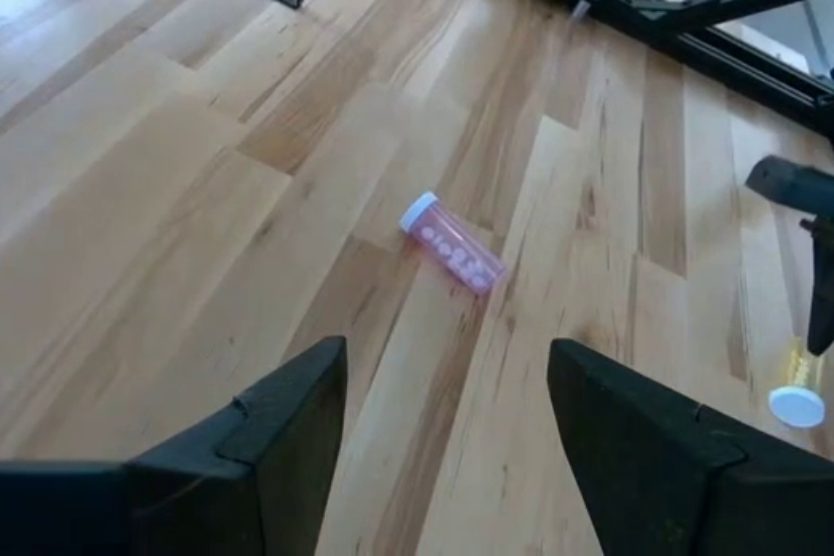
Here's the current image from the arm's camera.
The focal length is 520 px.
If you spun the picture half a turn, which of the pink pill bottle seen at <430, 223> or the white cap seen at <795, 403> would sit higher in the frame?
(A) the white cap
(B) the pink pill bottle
(A)
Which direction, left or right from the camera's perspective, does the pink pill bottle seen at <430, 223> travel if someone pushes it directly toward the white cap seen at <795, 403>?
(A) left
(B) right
(B)
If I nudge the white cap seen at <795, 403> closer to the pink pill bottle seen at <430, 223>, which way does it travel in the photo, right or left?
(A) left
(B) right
(A)
